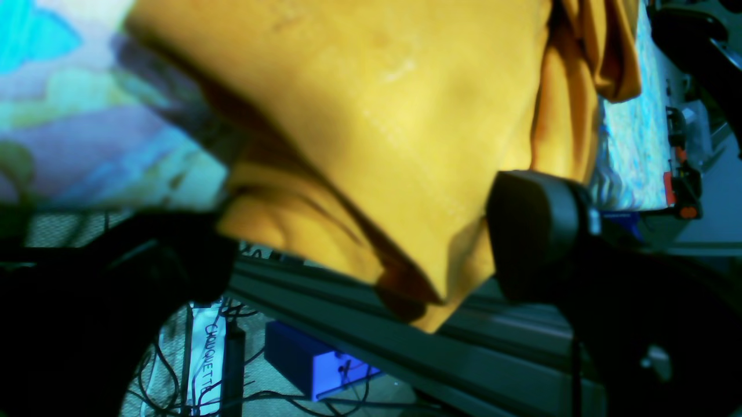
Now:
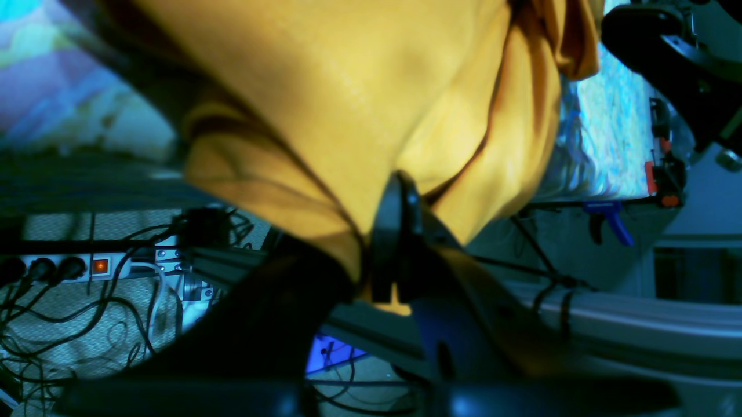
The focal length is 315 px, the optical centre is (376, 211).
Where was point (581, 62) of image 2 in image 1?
[621, 83]
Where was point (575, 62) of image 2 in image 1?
[616, 83]
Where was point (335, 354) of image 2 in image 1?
[352, 372]
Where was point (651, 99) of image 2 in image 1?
[668, 108]
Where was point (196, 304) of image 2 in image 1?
[206, 311]
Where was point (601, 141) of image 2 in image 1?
[625, 155]
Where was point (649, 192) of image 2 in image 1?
[668, 203]
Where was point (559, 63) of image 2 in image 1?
[598, 86]
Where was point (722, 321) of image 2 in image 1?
out of view
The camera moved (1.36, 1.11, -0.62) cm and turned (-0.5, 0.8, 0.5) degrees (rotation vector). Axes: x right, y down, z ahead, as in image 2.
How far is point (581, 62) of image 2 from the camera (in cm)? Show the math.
Match in image 1: (621, 83)
Lens distortion: small
Corrected for the turn = (621, 83) rotated by (0.5, -0.8, -0.5) degrees = (614, 79)
Shift in x = 614 − 581 = 33 px
Pixels from centre = 614 − 376 = 238 px
Depth = (focal length × move right − pixels from centre × move ahead) ÷ shift = (315 × 1.36 − 238 × (-0.62)) ÷ 33 = (428.4 − (-147.56)) ÷ 33 = 575.96 ÷ 33 = 17.5 cm
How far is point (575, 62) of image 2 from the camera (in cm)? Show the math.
Match in image 1: (616, 83)
Lens distortion: small
Corrected for the turn = (616, 83) rotated by (0.5, -0.8, -0.5) degrees = (609, 79)
Shift in x = 609 − 575 = 34 px
Pixels from centre = 609 − 376 = 233 px
Depth = (focal length × move right − pixels from centre × move ahead) ÷ shift = (315 × 1.36 − 233 × (-0.62)) ÷ 34 = (428.4 − (-144.46)) ÷ 34 = 572.86 ÷ 34 = 16.8 cm
